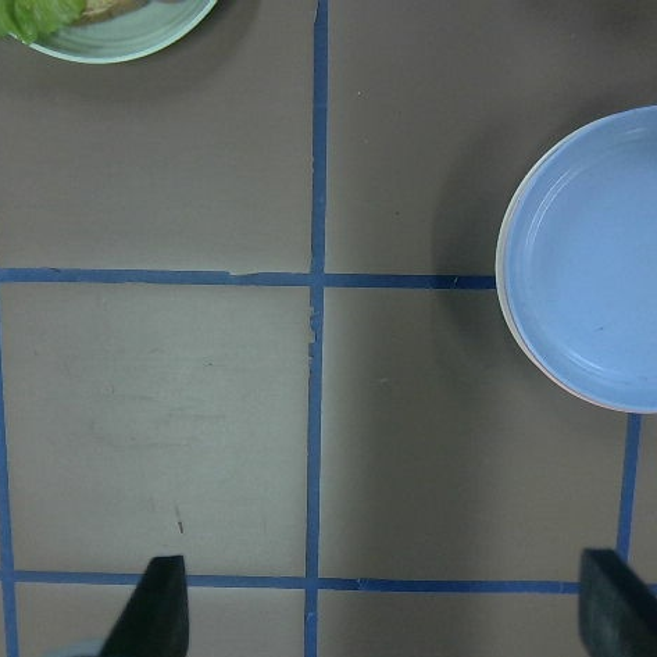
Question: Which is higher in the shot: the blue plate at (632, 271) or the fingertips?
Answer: the blue plate at (632, 271)

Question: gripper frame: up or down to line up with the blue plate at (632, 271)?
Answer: up

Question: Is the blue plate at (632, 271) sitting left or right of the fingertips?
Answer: right

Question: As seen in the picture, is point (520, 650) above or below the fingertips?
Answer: below

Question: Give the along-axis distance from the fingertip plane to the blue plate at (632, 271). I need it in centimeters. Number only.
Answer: 31

